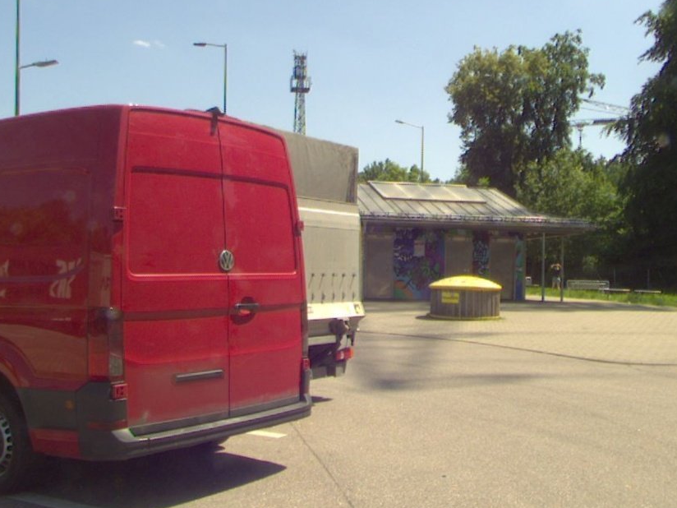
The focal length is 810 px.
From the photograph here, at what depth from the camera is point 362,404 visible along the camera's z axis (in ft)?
29.9

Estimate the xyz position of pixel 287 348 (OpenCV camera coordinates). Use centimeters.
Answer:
(-38, 68, 602)

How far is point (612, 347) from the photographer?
1544cm

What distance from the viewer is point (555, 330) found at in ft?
59.8

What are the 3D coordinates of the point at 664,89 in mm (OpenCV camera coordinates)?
(21018, -10208, 51567)

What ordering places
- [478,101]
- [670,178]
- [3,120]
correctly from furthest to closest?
[478,101] > [670,178] > [3,120]

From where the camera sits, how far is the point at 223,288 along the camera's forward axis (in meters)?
5.50

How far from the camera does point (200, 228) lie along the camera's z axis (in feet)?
17.7

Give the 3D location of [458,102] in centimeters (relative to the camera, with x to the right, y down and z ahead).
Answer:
(955, -1155, 6377)

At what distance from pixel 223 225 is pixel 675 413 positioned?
213 inches

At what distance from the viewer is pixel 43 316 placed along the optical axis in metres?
5.22

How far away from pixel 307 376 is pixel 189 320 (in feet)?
4.11

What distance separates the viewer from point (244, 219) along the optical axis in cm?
572

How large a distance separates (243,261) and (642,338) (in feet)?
43.8

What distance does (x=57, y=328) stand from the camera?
5.10 meters

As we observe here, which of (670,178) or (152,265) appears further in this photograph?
(670,178)

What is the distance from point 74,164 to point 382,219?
22344 millimetres

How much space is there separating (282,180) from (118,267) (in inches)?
63.7

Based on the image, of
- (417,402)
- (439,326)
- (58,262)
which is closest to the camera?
(58,262)

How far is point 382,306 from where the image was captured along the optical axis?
1006 inches

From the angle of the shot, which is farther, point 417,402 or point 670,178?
point 670,178

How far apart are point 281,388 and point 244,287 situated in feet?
2.70

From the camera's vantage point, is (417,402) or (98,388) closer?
(98,388)
